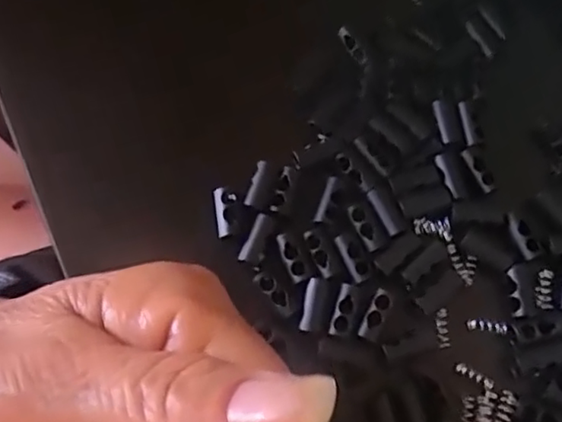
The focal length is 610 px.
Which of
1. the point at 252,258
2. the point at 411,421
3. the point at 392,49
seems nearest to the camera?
the point at 411,421

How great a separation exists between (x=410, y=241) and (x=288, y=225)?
4.3 cm

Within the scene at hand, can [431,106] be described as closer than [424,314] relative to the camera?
No

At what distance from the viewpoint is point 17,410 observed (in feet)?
0.41

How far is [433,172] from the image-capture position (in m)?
0.22

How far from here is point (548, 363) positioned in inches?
7.73

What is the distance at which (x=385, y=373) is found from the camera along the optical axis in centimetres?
19.5

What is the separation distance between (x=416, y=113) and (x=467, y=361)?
9.0 cm

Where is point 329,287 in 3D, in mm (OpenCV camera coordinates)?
(16, 26, 205)

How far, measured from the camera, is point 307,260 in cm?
20.7

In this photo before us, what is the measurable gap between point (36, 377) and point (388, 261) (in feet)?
0.39

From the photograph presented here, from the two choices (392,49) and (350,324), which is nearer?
(350,324)

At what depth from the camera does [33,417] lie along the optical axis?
4.89 inches

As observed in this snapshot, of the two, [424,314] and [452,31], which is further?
[452,31]

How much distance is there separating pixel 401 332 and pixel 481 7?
0.13m

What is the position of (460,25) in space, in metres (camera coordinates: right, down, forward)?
(0.072, -0.074, 0.241)

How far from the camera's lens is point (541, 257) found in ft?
0.68

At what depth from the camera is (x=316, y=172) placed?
0.714 feet

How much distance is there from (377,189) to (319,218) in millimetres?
24

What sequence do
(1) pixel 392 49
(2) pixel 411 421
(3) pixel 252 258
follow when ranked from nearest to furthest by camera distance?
1. (2) pixel 411 421
2. (3) pixel 252 258
3. (1) pixel 392 49

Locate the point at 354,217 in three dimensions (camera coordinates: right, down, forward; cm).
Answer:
(2.6, 0.2, 21.2)

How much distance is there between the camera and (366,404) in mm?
192

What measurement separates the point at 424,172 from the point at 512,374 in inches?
2.96
